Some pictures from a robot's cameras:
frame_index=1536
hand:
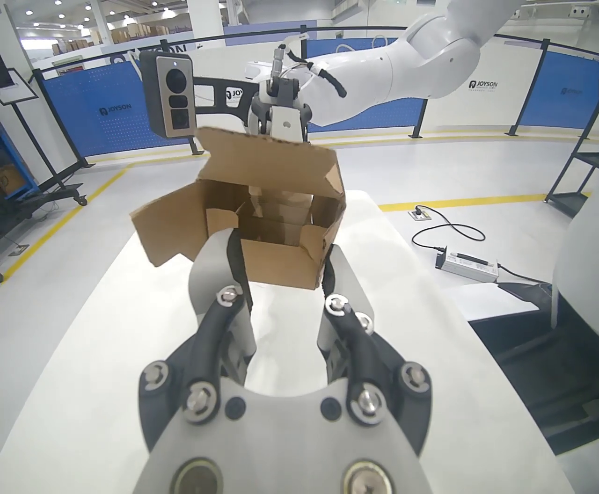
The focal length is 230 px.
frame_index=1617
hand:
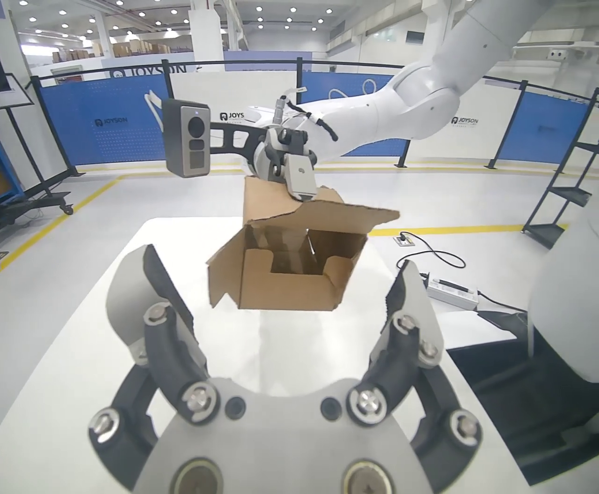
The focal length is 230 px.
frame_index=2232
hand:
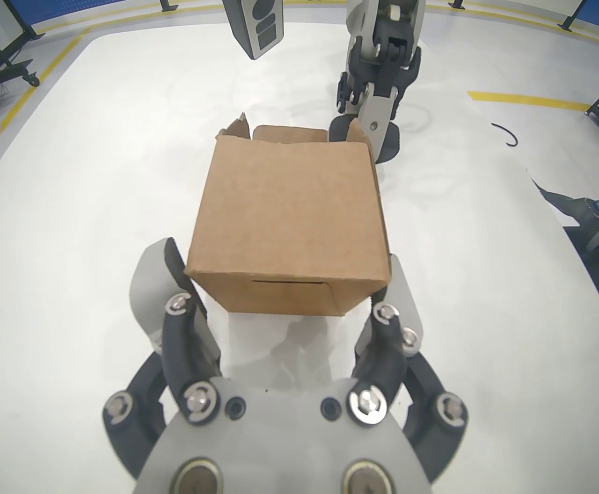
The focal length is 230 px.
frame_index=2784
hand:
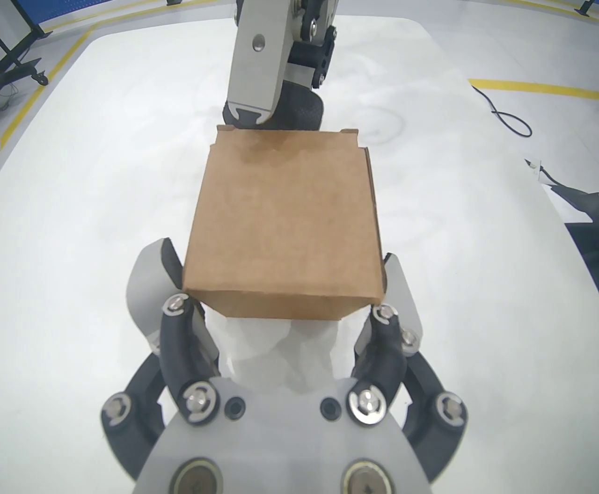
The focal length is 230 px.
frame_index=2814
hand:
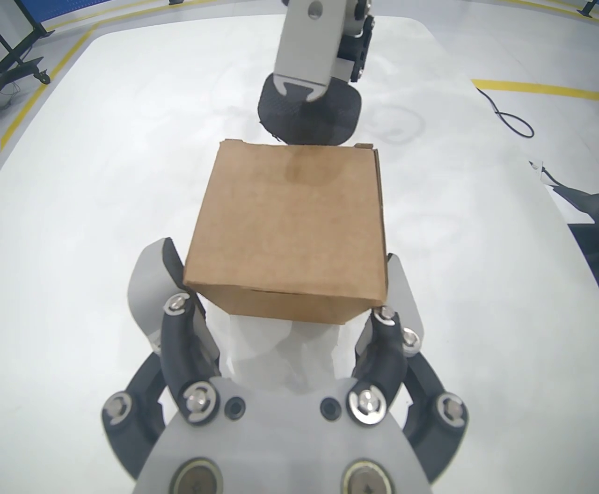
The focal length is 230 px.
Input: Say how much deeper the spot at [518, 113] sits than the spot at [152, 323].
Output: By about 102cm.
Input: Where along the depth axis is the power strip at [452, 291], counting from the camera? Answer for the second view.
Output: I'd say 116cm.
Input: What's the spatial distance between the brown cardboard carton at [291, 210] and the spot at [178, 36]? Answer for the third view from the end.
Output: It comes to 46cm.
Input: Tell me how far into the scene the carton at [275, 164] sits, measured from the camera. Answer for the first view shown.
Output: Estimated at 11cm.
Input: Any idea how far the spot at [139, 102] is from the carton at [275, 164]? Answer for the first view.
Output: approx 339cm
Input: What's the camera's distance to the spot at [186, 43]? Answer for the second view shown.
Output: Somewhere near 389cm.
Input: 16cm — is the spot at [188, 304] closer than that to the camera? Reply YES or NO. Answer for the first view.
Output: NO
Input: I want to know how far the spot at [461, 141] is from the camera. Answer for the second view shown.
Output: Estimated at 294cm.
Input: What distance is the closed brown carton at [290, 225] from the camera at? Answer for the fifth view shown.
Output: About 9cm.
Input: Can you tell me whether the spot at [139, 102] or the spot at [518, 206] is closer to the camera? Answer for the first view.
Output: The spot at [518, 206], by the look of it.
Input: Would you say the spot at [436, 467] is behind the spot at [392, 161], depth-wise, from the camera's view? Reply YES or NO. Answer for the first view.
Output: NO
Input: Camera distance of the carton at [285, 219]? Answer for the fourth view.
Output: The depth is 10cm.
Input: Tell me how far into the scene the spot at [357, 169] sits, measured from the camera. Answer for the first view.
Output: Somewhere near 224cm.
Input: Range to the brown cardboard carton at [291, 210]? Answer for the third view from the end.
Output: 10cm, roughly.
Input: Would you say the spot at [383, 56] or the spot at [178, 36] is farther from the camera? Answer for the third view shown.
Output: My answer is the spot at [178, 36].
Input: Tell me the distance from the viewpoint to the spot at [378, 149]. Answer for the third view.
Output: 17cm, roughly.
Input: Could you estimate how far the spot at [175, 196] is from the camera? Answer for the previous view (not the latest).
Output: 21cm.
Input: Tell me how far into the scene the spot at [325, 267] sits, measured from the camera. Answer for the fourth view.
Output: It's about 9cm away.
